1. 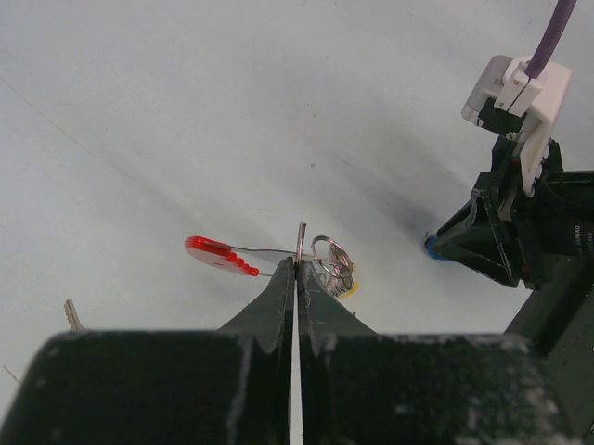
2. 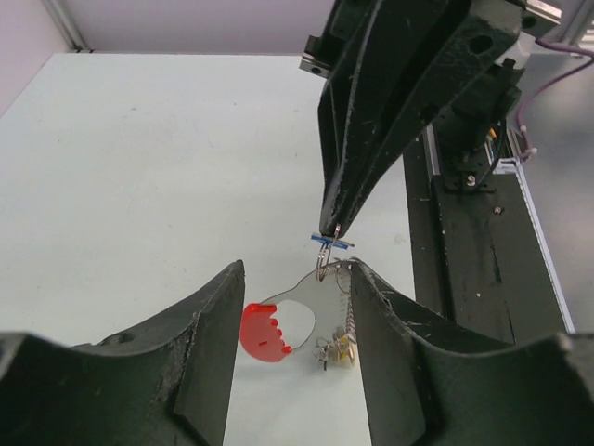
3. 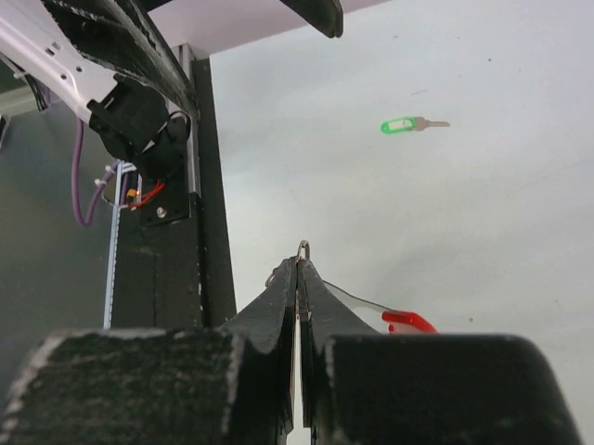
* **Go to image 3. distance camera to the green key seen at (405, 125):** 52 cm
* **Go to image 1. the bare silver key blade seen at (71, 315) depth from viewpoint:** 33 cm
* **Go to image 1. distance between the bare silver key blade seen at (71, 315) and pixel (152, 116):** 21 cm
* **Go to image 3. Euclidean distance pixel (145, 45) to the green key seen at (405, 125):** 44 cm
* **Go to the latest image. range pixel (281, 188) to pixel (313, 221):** 7 cm
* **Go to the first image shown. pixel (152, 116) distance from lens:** 39 cm
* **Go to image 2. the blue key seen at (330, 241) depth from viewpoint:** 20 cm
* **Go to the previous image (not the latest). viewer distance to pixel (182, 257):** 47 cm
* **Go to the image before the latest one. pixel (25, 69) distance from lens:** 68 cm
